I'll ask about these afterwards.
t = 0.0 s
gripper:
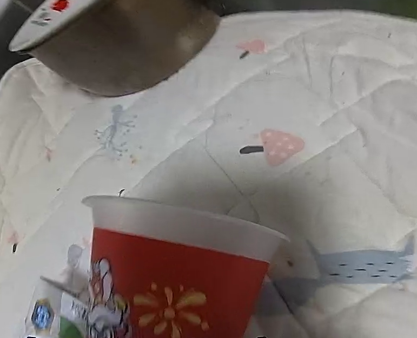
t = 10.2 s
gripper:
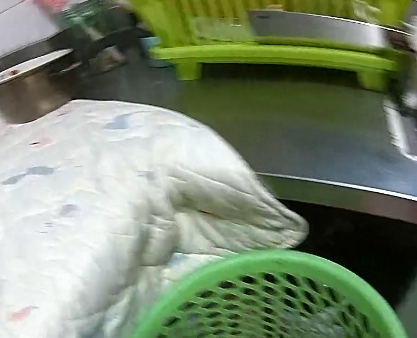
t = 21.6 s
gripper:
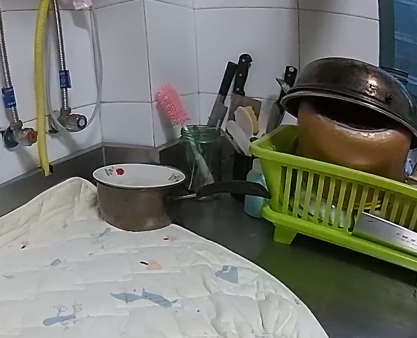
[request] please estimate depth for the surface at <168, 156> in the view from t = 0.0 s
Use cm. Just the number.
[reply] 23.3
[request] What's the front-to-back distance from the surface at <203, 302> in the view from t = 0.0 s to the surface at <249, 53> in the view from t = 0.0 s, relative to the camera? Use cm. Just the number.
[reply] 13.6
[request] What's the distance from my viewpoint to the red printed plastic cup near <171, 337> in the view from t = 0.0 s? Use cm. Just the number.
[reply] 10.3
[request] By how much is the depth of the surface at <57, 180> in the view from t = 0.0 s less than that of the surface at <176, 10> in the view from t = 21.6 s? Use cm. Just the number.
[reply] 48.8
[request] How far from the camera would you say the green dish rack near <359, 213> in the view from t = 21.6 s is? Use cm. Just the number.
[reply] 52.6
